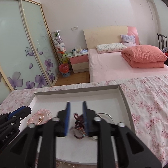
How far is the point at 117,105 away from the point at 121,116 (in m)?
0.039

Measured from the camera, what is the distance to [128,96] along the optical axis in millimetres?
226

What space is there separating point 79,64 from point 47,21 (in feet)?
4.903

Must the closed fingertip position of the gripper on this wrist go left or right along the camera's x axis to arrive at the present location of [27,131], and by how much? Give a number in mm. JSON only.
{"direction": "left", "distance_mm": 40}

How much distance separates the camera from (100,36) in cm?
167.5

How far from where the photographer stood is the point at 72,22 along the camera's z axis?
1532 millimetres

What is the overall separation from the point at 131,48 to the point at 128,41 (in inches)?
35.65

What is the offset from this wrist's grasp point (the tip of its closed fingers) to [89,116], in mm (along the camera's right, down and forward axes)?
(18, 0, -43)

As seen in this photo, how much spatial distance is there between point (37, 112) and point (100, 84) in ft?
0.807

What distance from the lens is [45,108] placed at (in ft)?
0.808

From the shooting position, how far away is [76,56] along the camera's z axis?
5.720 feet

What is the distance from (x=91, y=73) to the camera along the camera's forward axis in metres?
1.012

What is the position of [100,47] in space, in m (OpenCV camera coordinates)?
(0.369, -0.771, 1.550)

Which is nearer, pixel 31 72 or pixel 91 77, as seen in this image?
pixel 91 77

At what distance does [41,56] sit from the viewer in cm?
136.2

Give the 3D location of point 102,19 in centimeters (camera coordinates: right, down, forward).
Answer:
(49.5, -158.8, 144.5)

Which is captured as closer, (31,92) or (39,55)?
(31,92)

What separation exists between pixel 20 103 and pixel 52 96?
8.15 inches

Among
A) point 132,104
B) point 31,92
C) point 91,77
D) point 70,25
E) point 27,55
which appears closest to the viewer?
point 132,104

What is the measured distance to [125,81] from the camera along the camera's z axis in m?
0.284

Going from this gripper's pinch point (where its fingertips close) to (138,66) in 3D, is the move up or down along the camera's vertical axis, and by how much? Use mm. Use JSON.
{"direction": "up", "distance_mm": 261}

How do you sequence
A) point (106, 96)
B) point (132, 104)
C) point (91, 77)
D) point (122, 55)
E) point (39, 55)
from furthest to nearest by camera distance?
point (39, 55) > point (122, 55) > point (91, 77) > point (106, 96) > point (132, 104)

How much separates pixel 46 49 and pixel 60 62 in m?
0.693

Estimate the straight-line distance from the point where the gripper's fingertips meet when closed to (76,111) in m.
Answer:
0.100

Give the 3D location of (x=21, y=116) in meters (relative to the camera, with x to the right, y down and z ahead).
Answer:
(-0.119, 0.065, 0.111)

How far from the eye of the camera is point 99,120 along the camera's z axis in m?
0.076
